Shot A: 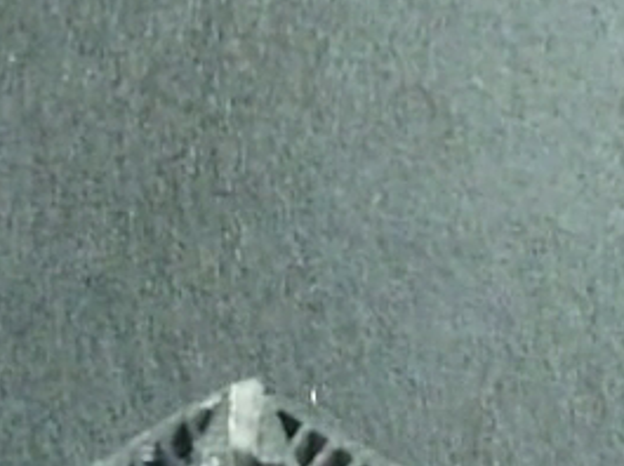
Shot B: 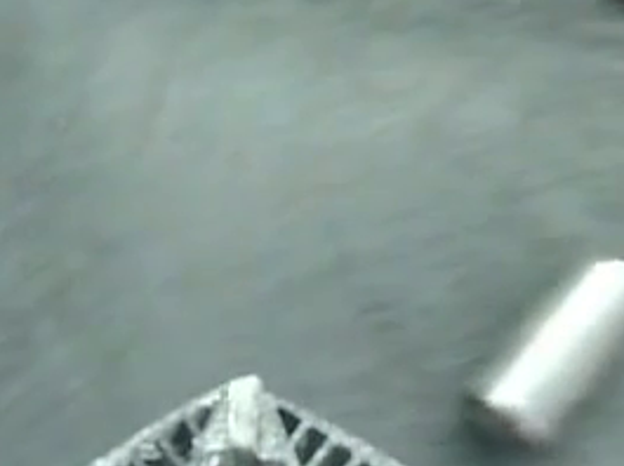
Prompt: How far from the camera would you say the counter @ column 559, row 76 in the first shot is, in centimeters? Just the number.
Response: 17.5

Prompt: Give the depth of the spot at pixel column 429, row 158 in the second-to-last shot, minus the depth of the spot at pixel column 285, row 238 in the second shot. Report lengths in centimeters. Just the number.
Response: -3.2

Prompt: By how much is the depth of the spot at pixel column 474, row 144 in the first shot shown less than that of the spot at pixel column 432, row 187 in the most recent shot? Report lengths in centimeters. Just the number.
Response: 3.6

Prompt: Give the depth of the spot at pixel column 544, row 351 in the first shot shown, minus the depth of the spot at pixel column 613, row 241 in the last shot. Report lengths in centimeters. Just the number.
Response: -4.6

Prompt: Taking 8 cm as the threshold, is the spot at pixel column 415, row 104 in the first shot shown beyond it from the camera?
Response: Yes.

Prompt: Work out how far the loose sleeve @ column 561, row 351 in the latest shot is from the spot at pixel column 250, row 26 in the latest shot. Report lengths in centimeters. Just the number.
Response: 8.9

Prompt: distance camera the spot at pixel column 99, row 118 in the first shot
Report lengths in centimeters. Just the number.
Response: 18.5

